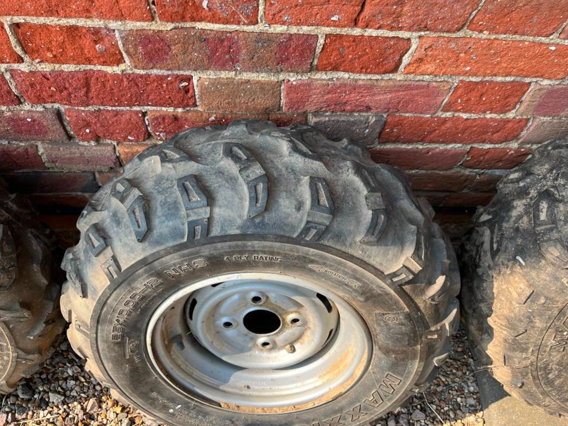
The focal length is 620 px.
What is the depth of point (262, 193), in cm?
72.5
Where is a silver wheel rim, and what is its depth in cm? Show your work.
Pixel: (258, 342)
Opposite edges: (146, 337), (371, 349)
Apparent size = sqrt((371 - 146)^2 + (349 - 337)^2) = 225 px
True size: about 32.6 cm
Depth = focal length * true size / apparent size = 620 * 32.6 / 225 = 89.8 cm
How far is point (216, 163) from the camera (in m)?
0.750
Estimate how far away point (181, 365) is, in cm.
90.6
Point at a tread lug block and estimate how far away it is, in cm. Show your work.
Pixel: (374, 208)
Opposite edges: (368, 170), (376, 241)
Apparent size = sqrt((376 - 368)^2 + (241 - 170)^2) = 71 px
True size: about 8.5 cm
Depth = focal length * true size / apparent size = 620 * 8.5 / 71 = 74.2 cm
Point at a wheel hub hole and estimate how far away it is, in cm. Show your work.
Pixel: (261, 321)
Opposite edges: (242, 320), (281, 323)
Apparent size = sqrt((281 - 242)^2 + (323 - 320)^2) = 39 px
True size: about 5.9 cm
Depth = focal length * true size / apparent size = 620 * 5.9 / 39 = 93.8 cm
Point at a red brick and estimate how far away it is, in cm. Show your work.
Pixel: (219, 50)
Opposite edges: (124, 46), (314, 51)
Apparent size = sqrt((314 - 124)^2 + (51 - 46)^2) = 190 px
True size: about 24.0 cm
Depth = focal length * true size / apparent size = 620 * 24.0 / 190 = 78.3 cm
